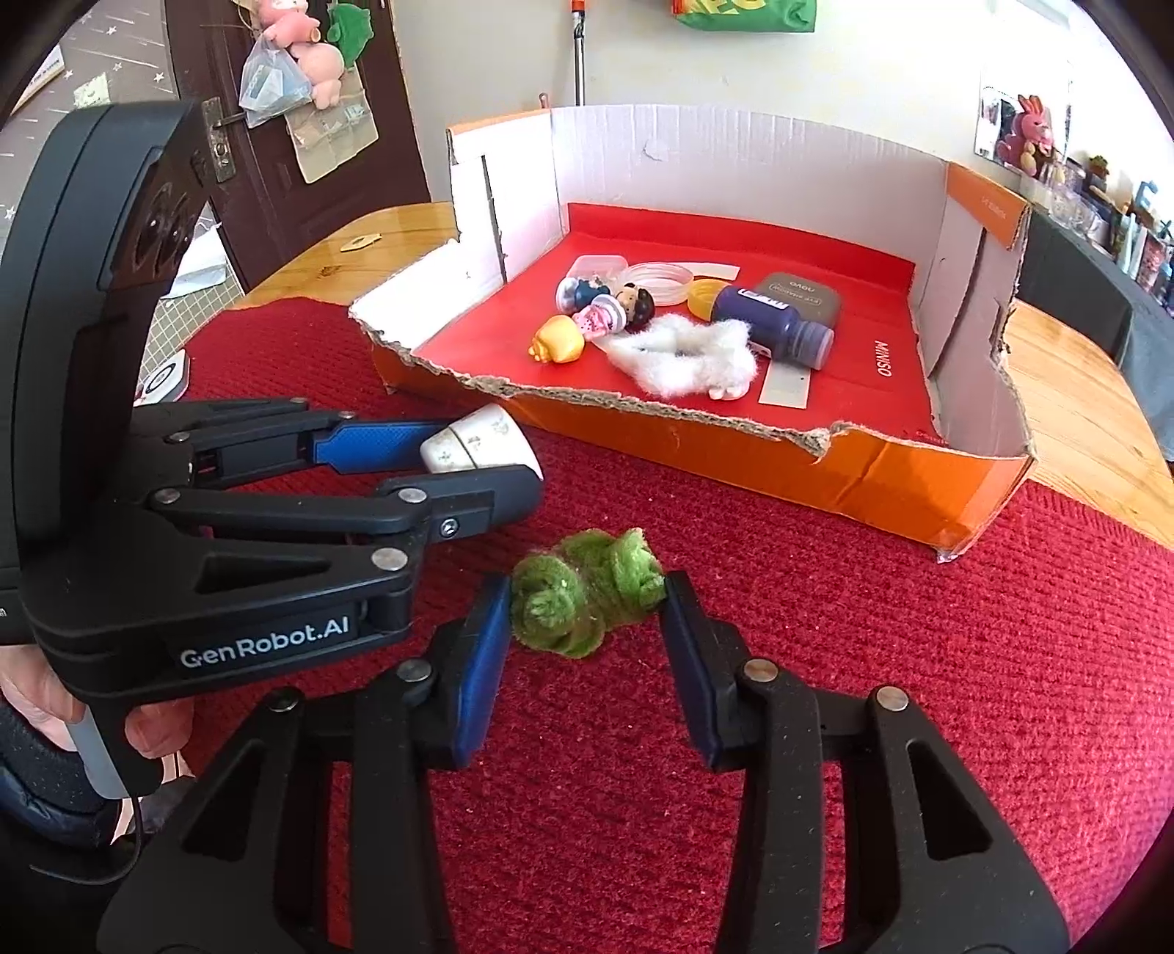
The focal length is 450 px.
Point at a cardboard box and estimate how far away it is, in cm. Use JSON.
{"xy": [915, 445], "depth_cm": 9.2}
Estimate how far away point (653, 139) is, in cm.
24.6
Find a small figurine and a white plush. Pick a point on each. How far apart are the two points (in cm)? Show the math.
Small figurine: pixel (556, 343), depth ≈ 19.7 cm
White plush: pixel (679, 372), depth ≈ 17.4 cm
Difference in the image plane ≈ 5.3 cm
Depth difference = 19.7 − 17.4 = 2.3 cm
Total distance = √(difference in the image plane² + depth difference²) = √(5.3² + 2.3²) = 5.8 cm
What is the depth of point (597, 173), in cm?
27.8
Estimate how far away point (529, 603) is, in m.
0.112
